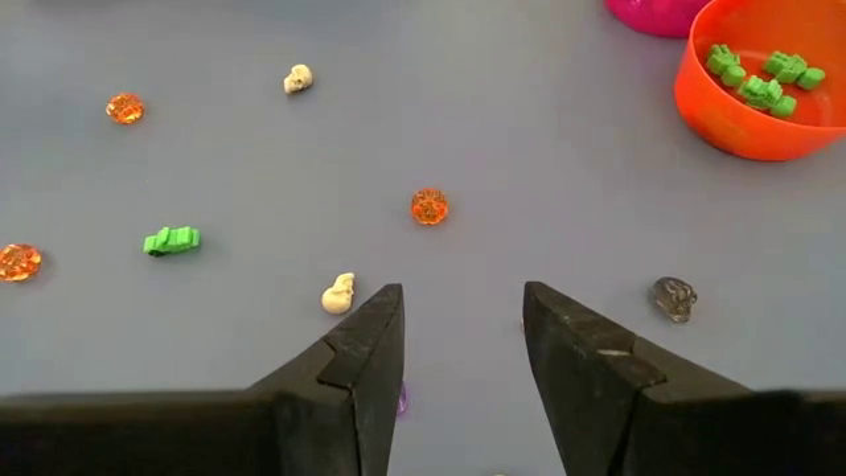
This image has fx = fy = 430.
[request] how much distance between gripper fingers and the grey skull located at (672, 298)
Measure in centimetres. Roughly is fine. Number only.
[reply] 17
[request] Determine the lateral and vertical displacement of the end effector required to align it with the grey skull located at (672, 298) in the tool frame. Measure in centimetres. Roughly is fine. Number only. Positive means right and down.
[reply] (12, 6)
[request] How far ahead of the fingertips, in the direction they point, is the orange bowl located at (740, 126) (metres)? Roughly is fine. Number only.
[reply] 0.16
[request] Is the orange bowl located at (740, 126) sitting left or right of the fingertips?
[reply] right
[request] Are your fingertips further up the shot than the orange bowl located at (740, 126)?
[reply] no
